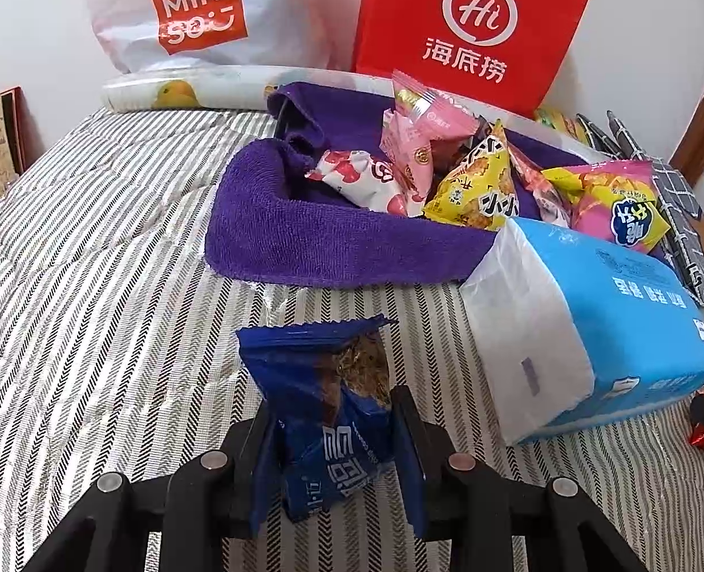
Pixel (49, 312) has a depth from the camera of 12.3 centimeters.
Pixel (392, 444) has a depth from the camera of 10.0 centimeters.
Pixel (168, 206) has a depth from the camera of 19.2 centimeters.
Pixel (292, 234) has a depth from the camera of 14.8 centimeters.
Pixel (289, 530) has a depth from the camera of 9.1 centimeters.
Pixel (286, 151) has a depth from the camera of 18.3 centimeters.
